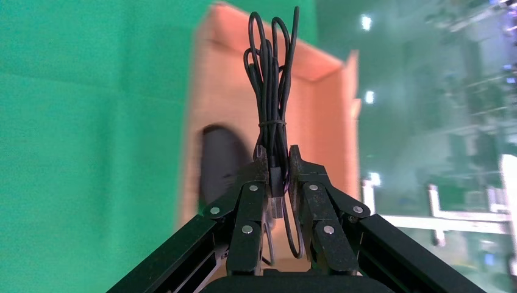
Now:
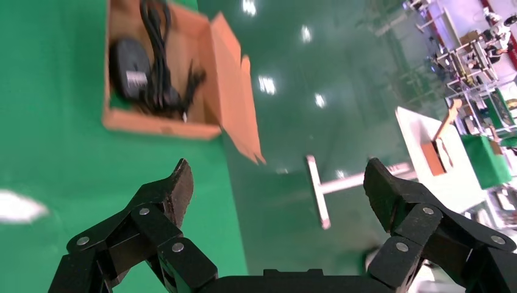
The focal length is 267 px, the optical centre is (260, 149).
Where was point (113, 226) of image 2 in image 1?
on the gripper
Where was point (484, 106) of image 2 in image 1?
out of view
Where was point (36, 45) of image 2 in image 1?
[80, 113]
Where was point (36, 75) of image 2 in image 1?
[73, 174]
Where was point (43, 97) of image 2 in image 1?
[80, 216]
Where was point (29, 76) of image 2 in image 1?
[61, 178]
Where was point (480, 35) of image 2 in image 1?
out of view
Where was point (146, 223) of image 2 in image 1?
on the gripper
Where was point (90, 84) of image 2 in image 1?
[158, 180]
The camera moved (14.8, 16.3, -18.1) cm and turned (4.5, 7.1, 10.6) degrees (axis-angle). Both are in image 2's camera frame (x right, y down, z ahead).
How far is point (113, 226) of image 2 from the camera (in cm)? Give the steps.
Same point in image 1: it moves with the camera, so can't triangulate
Estimated depth ~ 9.4 cm
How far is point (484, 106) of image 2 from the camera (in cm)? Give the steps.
Same point in image 1: out of view, so can't triangulate
Estimated depth ~ 329.2 cm
